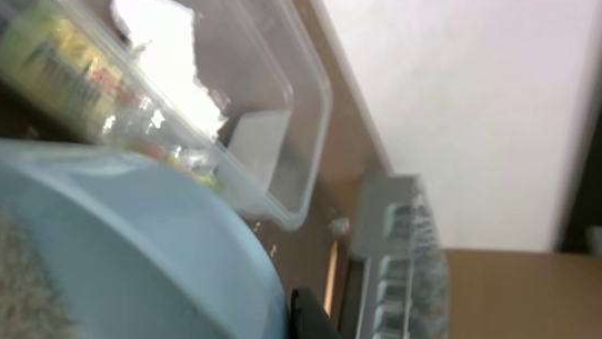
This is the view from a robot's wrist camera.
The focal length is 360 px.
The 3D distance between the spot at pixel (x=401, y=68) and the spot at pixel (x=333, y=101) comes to 0.144 meters.
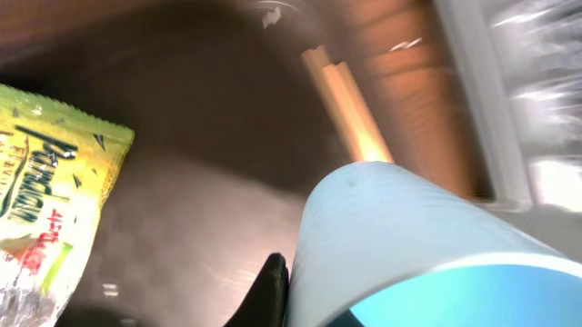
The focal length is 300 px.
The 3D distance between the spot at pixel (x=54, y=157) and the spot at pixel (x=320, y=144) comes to 0.136 meters.
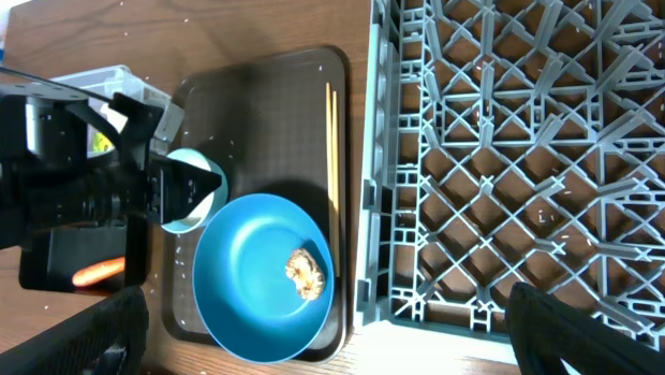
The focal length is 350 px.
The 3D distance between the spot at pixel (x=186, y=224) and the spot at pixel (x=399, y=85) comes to 0.339 meters.
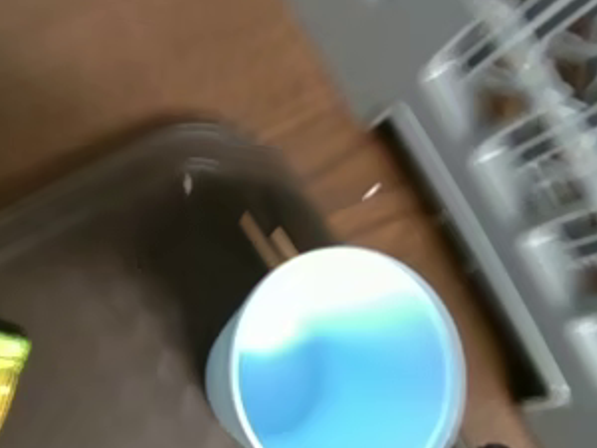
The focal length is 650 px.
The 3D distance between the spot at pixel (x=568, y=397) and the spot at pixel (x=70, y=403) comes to 0.207 meters.
